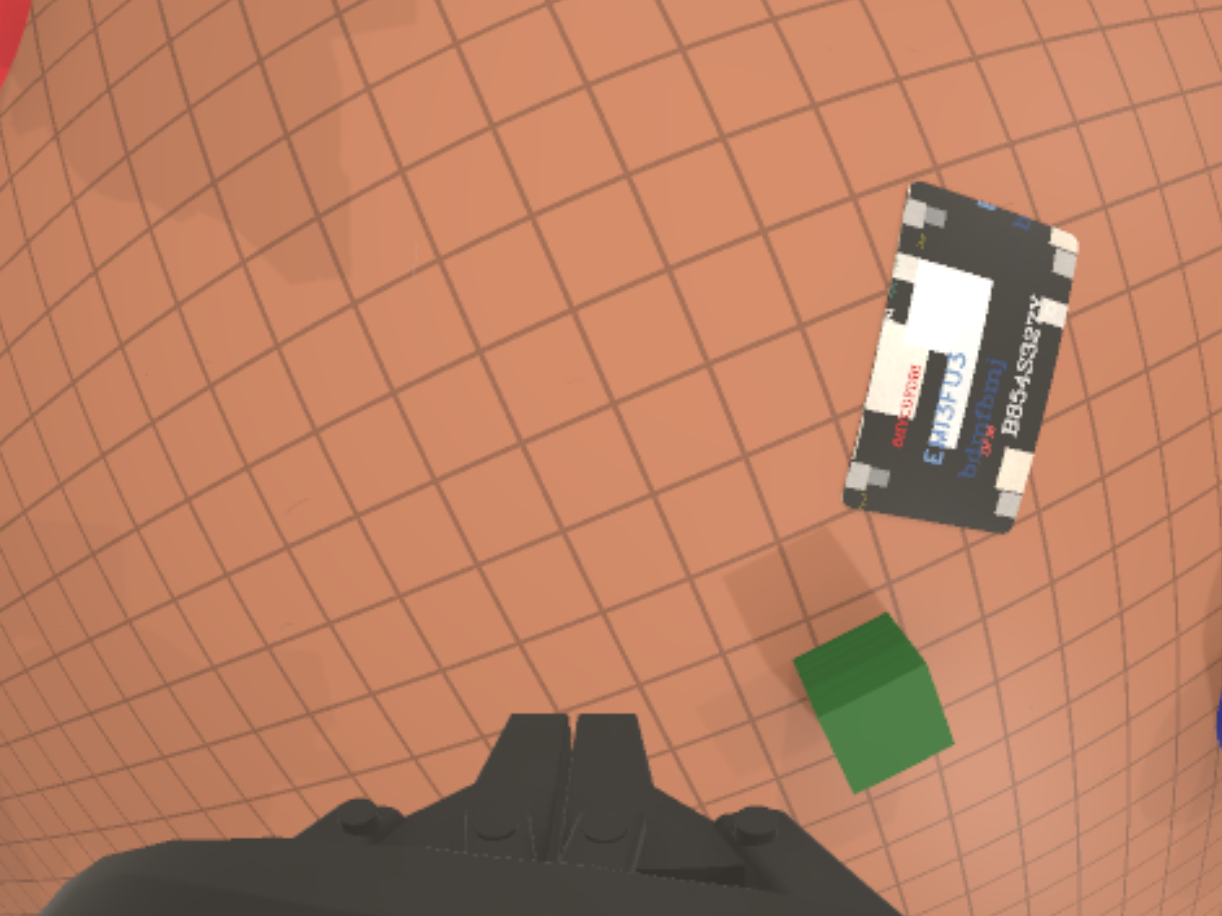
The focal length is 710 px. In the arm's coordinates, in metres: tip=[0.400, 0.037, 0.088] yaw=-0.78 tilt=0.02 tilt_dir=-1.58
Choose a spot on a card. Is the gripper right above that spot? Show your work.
Card: pixel (961, 364)
Spot straight below the gripper: (600, 554)
Gap right in the image ≈ 0.094 m
Gap up in the image ≈ 0.048 m
Image right, in the arm's axes = (cos(yaw), sin(yaw)) = (cos(-0.78), sin(-0.78)) = (0.711, -0.703)
Image up, in the arm's axes = (-sin(yaw), cos(yaw)) = (0.703, 0.711)
Move = gap right × image right + gap up × image up = 0.094 × (0.711, -0.703) + 0.048 × (0.703, 0.711) = (0.101, -0.032) m
New position = tip + move = (0.400, 0.037) + (0.101, -0.032) = (0.501, 0.005) m
Distance to move = √(0.101² + (-0.032)²) = 0.106 m
Lined up (within 0.02 m)? 0.106 ≥ 0.02, so no
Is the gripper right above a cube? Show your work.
Cube: pixel (875, 701)
Spot straight below the gripper: (600, 554)
Gap right in the image ≈ 0.066 m
Gap up in the image ≈ -0.031 m
Image right, in the arm's axes = (cos(yaw), sin(yaw)) = (cos(-0.78), sin(-0.78)) = (0.711, -0.703)
Image up, in the arm's axes = (-sin(yaw), cos(yaw)) = (0.703, 0.711)
Move = gap right × image right + gap up × image up = 0.066 × (0.711, -0.703) + (-0.031) × (0.703, 0.711) = (0.025, -0.068) m
New position = tip + move = (0.400, 0.037) + (0.025, -0.068) = (0.425, -0.031) m
Distance to move = √(0.025² + (-0.068)²) = 0.072 m
Lined up (within 0.02 m)? 0.072 ≥ 0.02, so no
